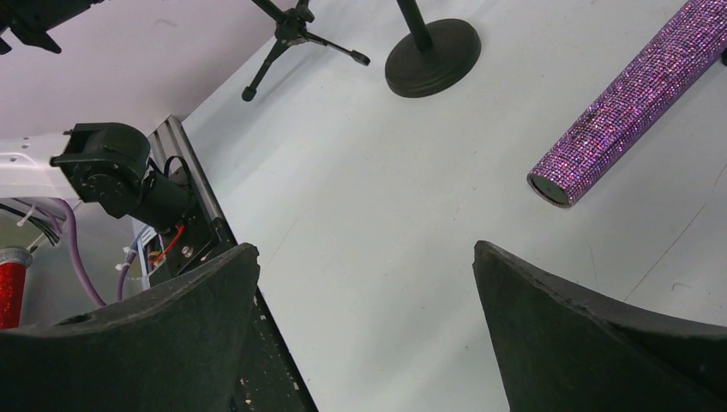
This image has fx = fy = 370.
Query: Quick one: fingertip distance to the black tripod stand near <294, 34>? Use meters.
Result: I estimate 0.384 meters.
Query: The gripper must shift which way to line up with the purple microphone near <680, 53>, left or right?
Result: Going by the photo, right.
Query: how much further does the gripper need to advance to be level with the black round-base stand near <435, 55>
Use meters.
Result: Around 0.296 meters to go.
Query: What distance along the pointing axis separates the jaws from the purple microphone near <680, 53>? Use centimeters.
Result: 15.2 centimeters from the fingertips.
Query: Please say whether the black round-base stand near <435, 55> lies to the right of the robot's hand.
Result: yes
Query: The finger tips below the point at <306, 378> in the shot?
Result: No.
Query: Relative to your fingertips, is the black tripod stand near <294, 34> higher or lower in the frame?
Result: In the frame, the black tripod stand near <294, 34> appears higher than the fingertips.
